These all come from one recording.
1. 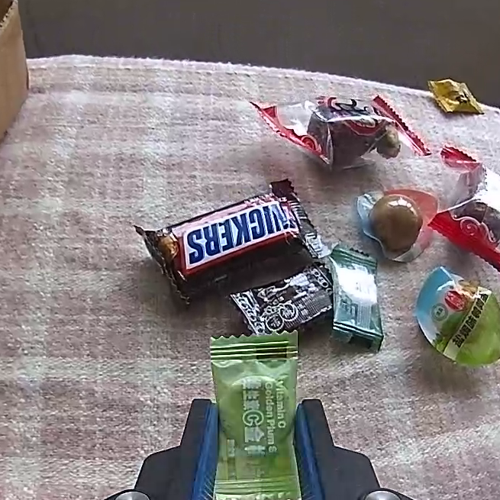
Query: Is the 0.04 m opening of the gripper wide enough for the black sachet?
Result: yes
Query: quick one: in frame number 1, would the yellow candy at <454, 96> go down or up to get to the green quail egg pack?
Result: down
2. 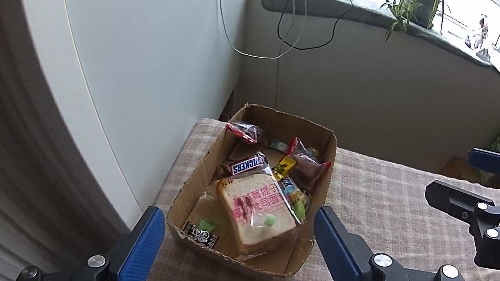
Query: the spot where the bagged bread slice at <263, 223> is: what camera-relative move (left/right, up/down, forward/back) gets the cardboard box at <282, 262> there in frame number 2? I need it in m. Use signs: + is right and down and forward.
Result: (-0.026, -0.059, -0.005)
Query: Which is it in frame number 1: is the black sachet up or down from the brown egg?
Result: down
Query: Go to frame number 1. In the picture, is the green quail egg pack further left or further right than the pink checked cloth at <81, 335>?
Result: right
